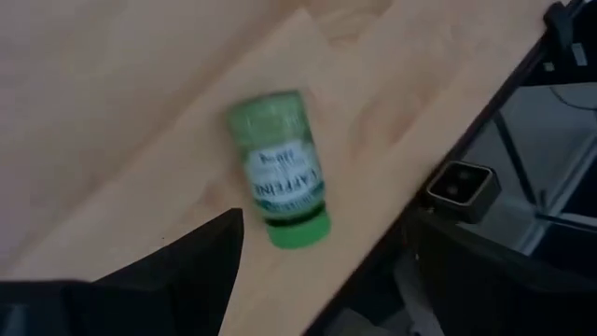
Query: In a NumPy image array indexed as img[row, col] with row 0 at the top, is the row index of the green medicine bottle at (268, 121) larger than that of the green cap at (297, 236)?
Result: no
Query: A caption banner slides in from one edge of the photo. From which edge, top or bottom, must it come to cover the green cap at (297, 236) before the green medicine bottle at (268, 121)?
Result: bottom
